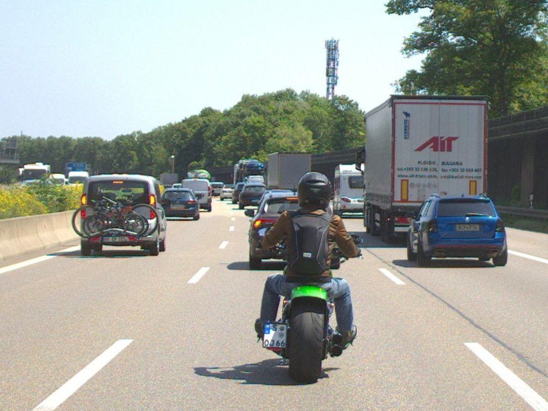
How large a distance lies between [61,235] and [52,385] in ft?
108

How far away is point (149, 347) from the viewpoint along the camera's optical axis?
59.4 ft

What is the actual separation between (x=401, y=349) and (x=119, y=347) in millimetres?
2709

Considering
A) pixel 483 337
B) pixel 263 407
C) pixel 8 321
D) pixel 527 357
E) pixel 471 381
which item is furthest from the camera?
pixel 8 321

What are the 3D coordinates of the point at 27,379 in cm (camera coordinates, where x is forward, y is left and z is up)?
(1493, 195, -137)

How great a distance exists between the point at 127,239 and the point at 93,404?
2745 cm

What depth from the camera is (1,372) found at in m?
15.4

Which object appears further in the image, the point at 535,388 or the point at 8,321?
the point at 8,321

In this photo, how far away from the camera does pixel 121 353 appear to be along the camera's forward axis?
17.4m

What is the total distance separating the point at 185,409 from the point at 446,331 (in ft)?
25.6

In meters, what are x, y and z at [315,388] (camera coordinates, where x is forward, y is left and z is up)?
(13.97, -0.31, -1.36)

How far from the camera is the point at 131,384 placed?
14.6 meters

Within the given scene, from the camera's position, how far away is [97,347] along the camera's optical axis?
1804 centimetres

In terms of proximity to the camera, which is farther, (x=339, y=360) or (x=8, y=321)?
(x=8, y=321)

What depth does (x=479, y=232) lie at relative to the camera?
121 feet

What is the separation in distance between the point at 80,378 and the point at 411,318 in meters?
7.97

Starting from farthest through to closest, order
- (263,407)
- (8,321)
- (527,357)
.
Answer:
(8,321), (527,357), (263,407)

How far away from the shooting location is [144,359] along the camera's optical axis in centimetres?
1664

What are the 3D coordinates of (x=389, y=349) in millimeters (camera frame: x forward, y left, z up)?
(18071, -1113, -1376)

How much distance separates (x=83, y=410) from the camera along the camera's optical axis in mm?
12949

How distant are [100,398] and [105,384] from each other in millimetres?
823

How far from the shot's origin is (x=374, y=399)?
13.8 meters

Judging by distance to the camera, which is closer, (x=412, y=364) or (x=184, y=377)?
(x=184, y=377)
